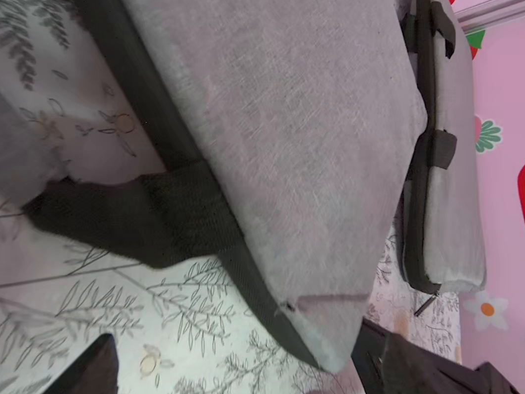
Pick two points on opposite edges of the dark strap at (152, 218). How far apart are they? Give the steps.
Physical size ≈ 6.3 cm
Edges: (50, 232), (229, 208)
Size in the image = √((229 − 50)² + (232 − 208)²) = 181 px
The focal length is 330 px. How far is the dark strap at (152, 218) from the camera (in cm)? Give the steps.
Depth = focal length × physical size ÷ size in the image = 330 × 6.3 ÷ 181 = 11.5 cm
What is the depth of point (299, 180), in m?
0.161
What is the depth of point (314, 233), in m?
0.167
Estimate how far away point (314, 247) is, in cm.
16.6
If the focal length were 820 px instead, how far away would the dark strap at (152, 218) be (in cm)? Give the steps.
Depth = focal length × physical size ÷ size in the image = 820 × 6.3 ÷ 181 = 28.5 cm
